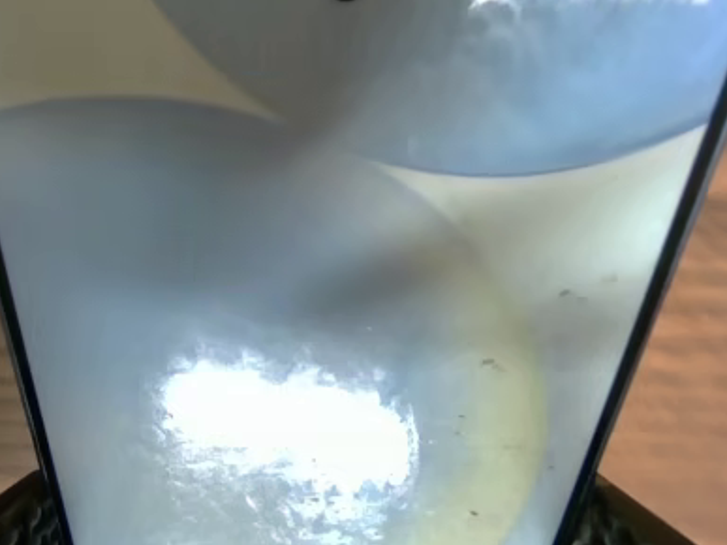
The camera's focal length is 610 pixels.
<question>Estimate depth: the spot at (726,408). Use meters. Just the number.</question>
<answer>0.144</answer>
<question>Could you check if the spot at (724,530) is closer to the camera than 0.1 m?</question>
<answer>No.</answer>
